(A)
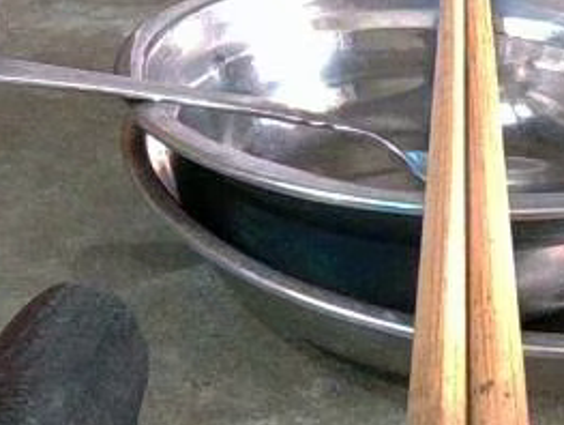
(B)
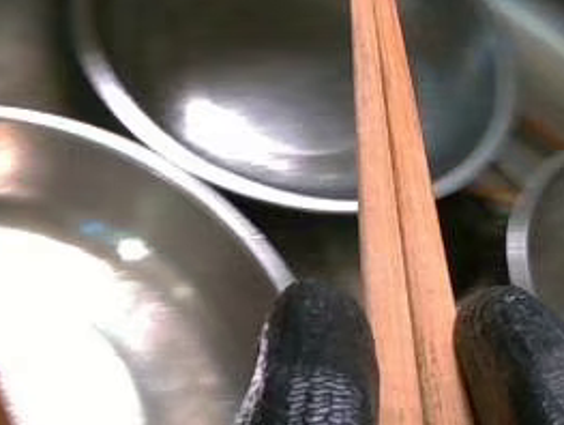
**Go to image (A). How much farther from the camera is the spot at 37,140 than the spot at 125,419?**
Approximately 17.0 centimetres.

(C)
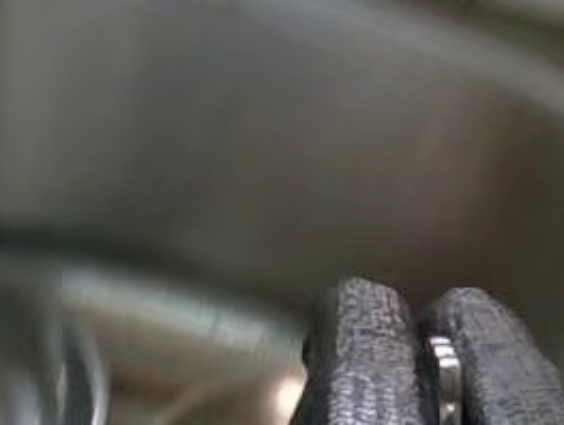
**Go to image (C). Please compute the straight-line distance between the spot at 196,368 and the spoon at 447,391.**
Approximately 39.2 centimetres.

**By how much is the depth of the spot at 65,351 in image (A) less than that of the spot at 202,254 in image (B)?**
20.4 centimetres.

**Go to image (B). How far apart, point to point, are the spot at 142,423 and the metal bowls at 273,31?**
Approximately 19.9 centimetres.

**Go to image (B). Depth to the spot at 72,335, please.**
Approximately 27.8 centimetres.

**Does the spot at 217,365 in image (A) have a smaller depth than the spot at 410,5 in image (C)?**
Yes.

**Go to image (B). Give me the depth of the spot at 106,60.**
Approximately 32.8 centimetres.

